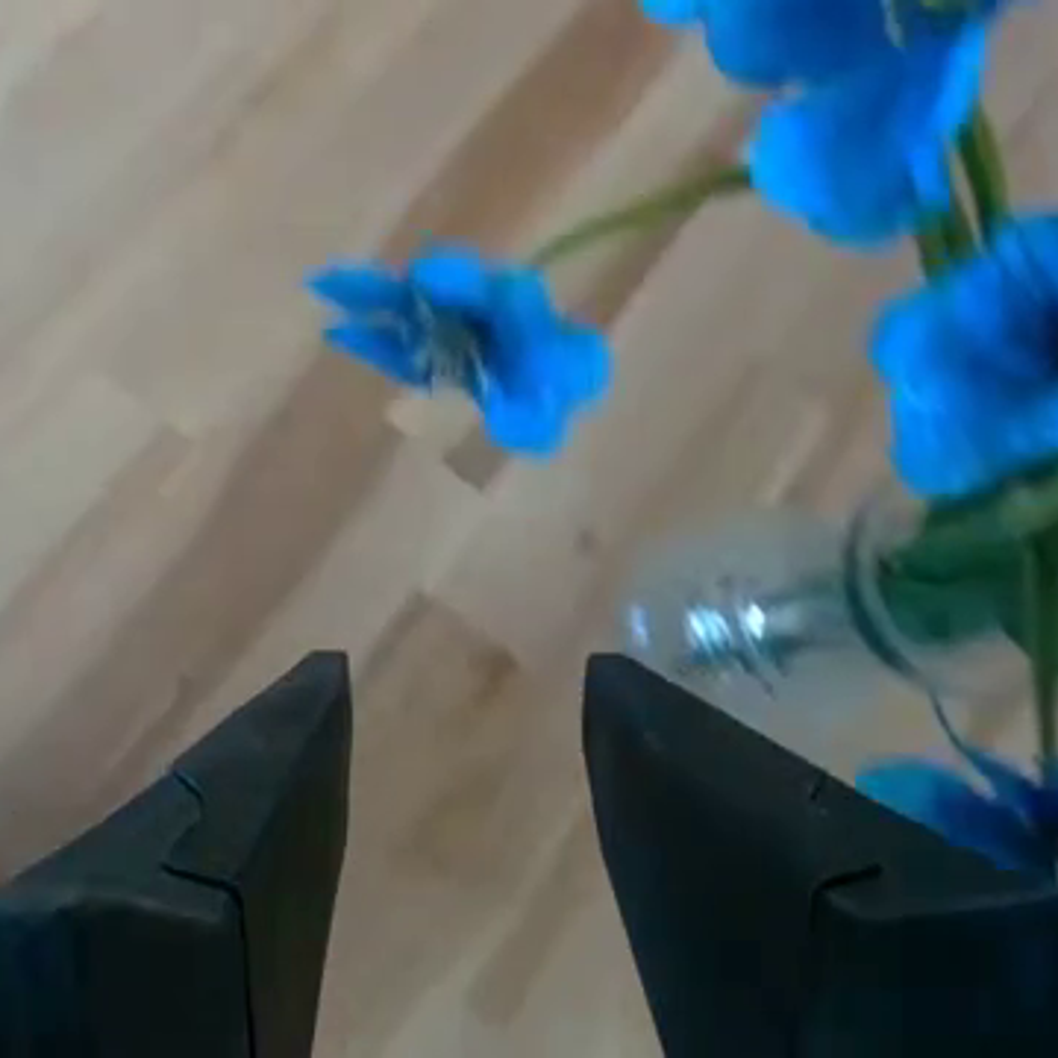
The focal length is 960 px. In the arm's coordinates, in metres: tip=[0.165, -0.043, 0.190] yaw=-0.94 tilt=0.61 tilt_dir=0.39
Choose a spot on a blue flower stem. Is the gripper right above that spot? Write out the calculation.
Blue flower stem: pixel (668, 204)
Spot straight below the gripper: (316, 749)
Gap right in the picture ≈ 0.133 m
Gap up in the picture ≈ 0.210 m
Picture right, in the arm's axes = (cos(yaw), sin(yaw)) = (cos(-0.94), sin(-0.94)) = (0.590, -0.808)
Picture up, in the arm's axes = (-sin(yaw), cos(yaw)) = (0.808, 0.590)
Move = gap right × picture right + gap up × picture up = 0.133 × (0.590, -0.808) + 0.210 × (0.808, 0.590) = (0.248, 0.016) m
New position = tip + move = (0.165, -0.043) + (0.248, 0.016) = (0.413, -0.027) m
Length of the move = √(0.248² + 0.016²) = 0.249 m
Lined up (within 0.02 m)? 0.249 ≥ 0.02, so no
